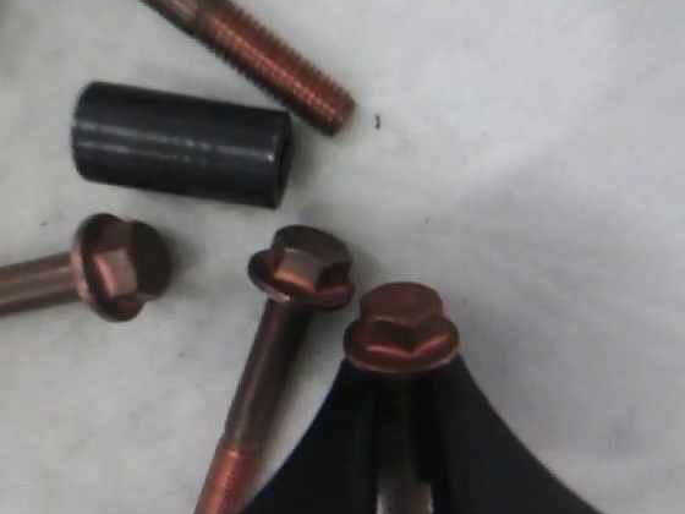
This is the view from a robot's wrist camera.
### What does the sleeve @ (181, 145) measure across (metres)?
0.017 metres

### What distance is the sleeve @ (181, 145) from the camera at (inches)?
3.9 inches

